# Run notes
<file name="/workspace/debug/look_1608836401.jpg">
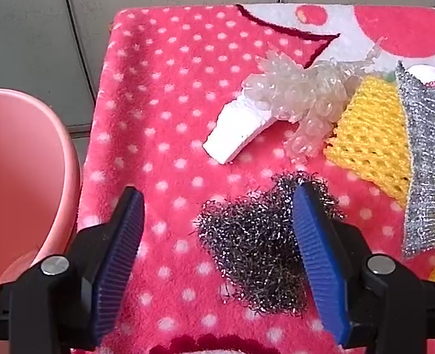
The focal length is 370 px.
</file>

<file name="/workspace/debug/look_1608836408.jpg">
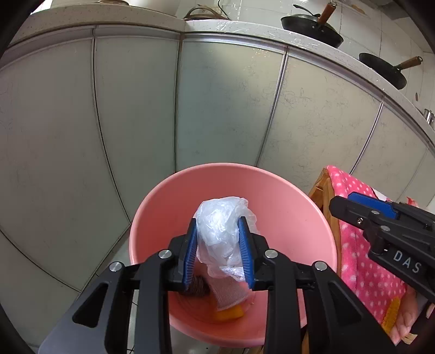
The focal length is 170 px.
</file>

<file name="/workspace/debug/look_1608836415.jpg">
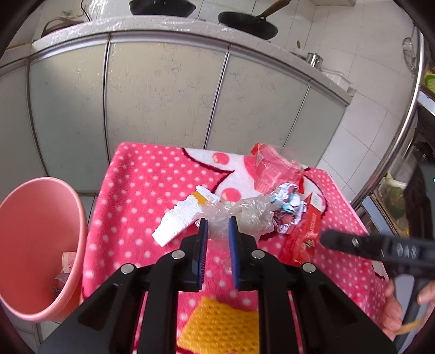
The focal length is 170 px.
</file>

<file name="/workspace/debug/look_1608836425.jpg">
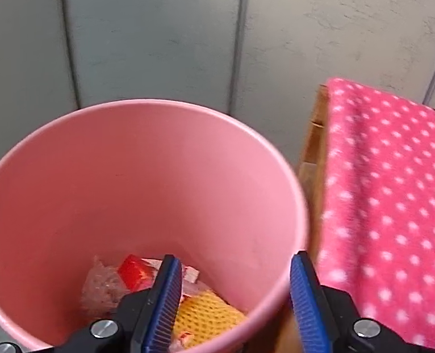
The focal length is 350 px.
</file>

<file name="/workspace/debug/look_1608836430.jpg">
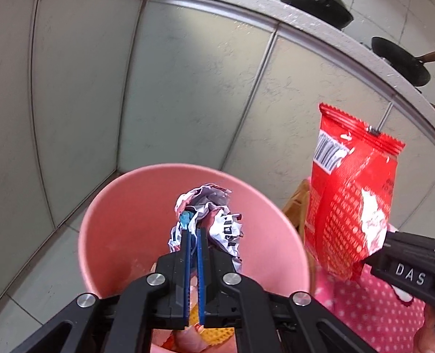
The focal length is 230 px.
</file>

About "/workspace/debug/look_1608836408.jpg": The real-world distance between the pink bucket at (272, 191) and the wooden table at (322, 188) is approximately 128 mm.
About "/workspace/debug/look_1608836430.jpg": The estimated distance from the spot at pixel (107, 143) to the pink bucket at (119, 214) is 542 mm.
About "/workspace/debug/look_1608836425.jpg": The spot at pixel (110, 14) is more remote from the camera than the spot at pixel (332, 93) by 335 mm.
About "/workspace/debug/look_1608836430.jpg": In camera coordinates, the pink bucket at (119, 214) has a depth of 231 mm.
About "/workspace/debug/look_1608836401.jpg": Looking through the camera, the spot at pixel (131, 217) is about 108 mm away.
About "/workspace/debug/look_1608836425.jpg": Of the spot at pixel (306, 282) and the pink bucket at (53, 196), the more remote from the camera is the pink bucket at (53, 196).
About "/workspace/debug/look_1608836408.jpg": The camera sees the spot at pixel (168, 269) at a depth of 70 mm.
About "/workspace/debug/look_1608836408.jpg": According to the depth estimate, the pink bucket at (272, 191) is 241 mm from the camera.
